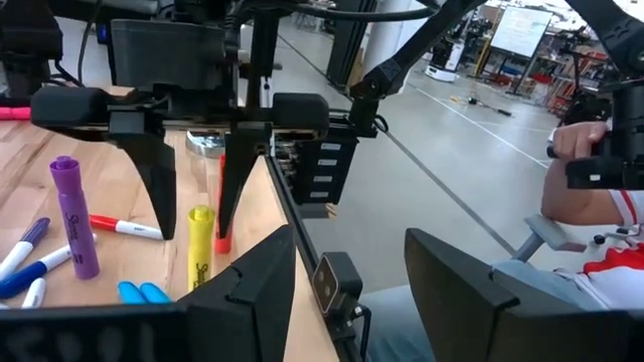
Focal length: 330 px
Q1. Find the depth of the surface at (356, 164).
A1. It's 2.38 metres away.

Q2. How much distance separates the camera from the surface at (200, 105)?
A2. Approximately 0.22 metres.

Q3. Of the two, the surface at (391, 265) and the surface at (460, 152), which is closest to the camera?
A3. Should be the surface at (391, 265).

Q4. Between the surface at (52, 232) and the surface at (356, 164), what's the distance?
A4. It's about 2.13 metres.

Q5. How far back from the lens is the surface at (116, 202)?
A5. It's roughly 0.39 metres from the lens.

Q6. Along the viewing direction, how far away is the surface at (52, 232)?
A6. 0.33 metres from the camera.

